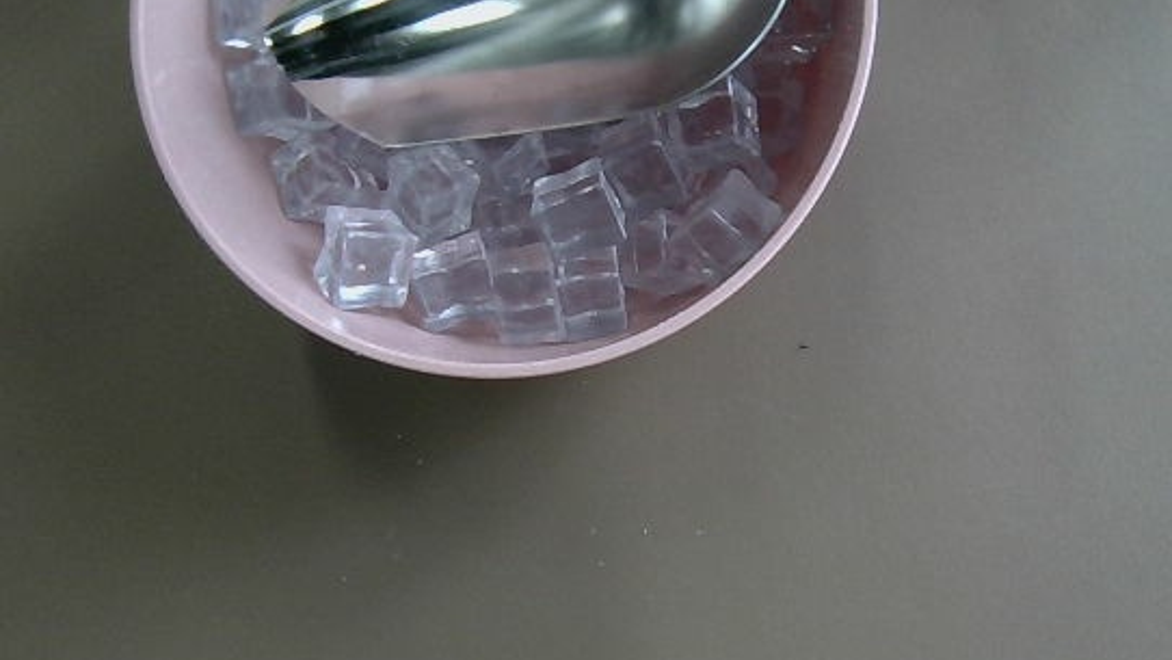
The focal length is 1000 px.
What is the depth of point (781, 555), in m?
0.344
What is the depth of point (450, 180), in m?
0.293
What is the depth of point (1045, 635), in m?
0.338
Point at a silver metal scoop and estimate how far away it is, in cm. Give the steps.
Position in the image: (435, 27)
Edge pixels: (269, 29), (766, 29)
Size in the image = 766 - 269 = 497 px
Physical size ≈ 13.7 cm
Distance from the camera = focal length × physical size / size in the image = 1000 × 13.7 / 497 = 27.6 cm
